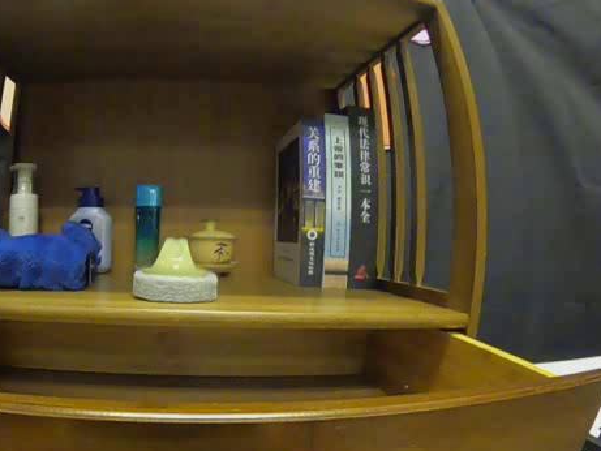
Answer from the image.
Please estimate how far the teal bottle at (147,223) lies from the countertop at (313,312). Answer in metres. 0.337 metres
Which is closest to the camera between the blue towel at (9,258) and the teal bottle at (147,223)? the blue towel
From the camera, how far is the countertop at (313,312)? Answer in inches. 13.7 inches
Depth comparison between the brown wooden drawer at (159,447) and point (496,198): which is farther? point (496,198)
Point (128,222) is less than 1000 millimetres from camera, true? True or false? true
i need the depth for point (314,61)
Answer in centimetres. 63.0 centimetres
